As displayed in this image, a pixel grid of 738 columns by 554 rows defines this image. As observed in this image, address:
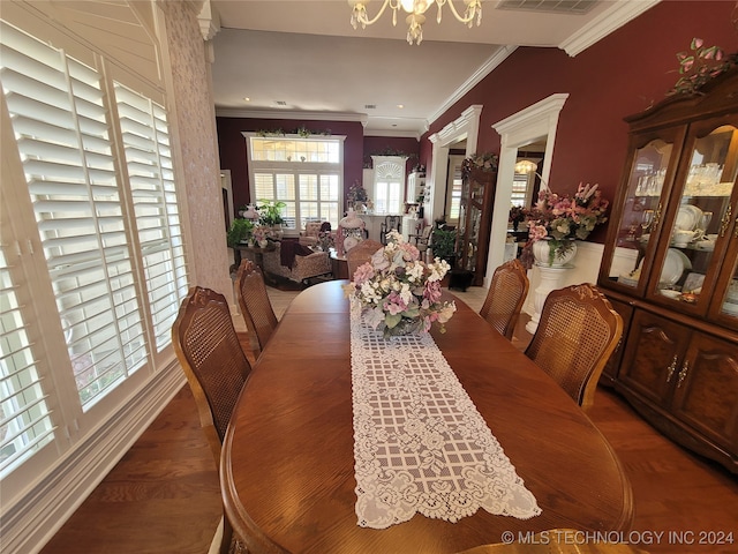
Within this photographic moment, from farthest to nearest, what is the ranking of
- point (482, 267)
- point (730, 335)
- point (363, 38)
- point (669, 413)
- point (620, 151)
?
point (482, 267) → point (363, 38) → point (620, 151) → point (669, 413) → point (730, 335)

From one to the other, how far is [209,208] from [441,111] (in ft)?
17.5

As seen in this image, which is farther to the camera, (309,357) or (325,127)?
(325,127)

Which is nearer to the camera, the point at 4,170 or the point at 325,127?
the point at 4,170

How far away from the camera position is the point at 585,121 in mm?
2666

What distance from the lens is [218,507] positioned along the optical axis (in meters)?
1.33

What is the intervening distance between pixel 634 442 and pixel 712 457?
0.30 m

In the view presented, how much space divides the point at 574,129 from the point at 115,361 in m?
3.90

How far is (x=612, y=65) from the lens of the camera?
2387 mm

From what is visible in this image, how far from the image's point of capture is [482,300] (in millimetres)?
4090

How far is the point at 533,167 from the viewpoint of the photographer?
6730 mm

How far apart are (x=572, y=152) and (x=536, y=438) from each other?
2968 mm

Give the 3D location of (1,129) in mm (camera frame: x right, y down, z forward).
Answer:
(-1283, -514, 1051)

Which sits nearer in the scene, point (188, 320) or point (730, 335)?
point (188, 320)

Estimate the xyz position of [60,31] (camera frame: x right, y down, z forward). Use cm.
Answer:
(-129, -103, 126)

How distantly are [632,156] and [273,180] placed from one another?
7053mm

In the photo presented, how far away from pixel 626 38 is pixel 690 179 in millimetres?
1408

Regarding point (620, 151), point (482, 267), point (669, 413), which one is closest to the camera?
point (669, 413)

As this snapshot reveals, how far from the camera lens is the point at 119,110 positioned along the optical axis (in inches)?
64.4

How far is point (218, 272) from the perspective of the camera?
298 cm

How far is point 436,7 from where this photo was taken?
7.74 feet

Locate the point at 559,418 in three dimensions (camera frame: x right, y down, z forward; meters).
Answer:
(0.56, 0.41, 0.88)

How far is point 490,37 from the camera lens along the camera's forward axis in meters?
2.67
